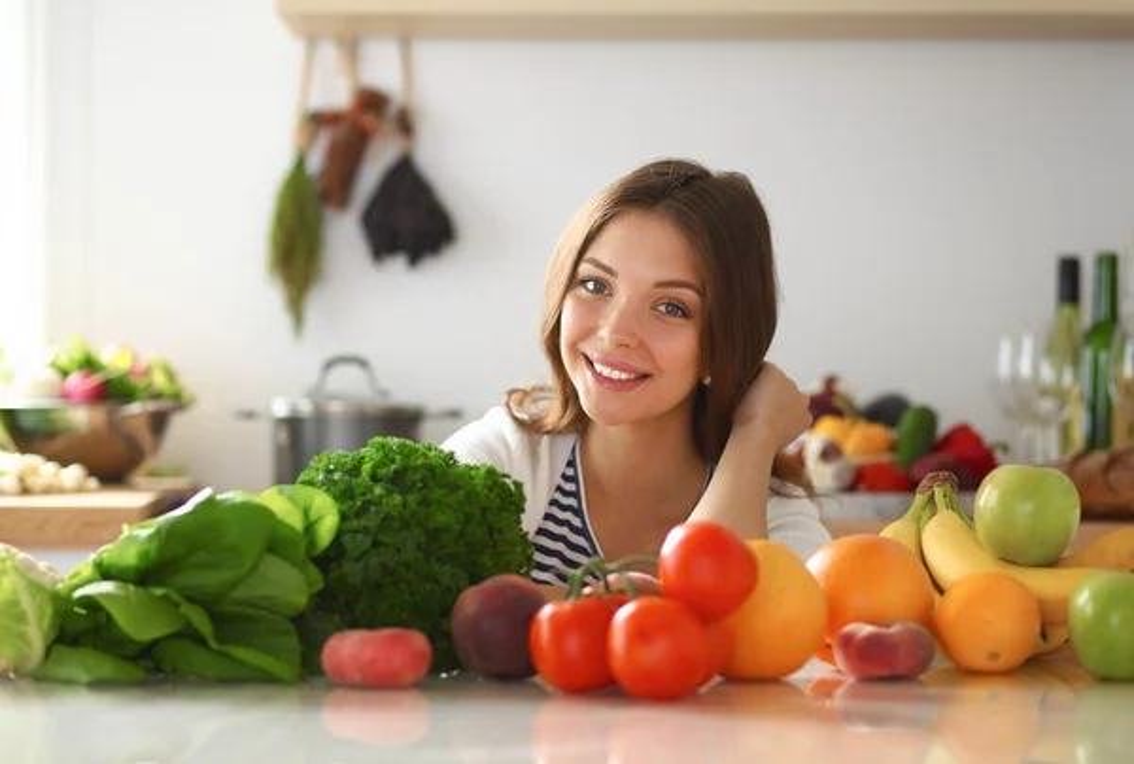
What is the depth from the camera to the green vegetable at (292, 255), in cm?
316.8
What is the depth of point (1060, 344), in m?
3.012
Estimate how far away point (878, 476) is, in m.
2.705
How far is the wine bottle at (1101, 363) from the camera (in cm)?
301.9
